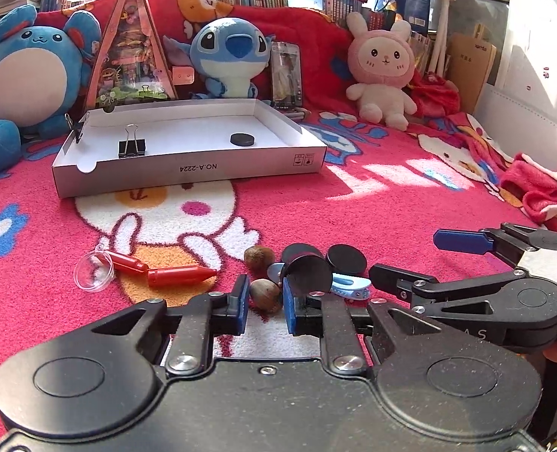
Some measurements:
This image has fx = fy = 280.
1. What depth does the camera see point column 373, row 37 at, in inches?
20.4 inches
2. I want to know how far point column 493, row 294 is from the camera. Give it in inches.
4.2 inches
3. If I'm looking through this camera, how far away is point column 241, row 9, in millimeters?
469 millimeters
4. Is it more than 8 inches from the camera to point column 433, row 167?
yes
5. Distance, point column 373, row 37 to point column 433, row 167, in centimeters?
34.5 centimeters
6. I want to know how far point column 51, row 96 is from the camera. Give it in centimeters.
29.0 centimeters
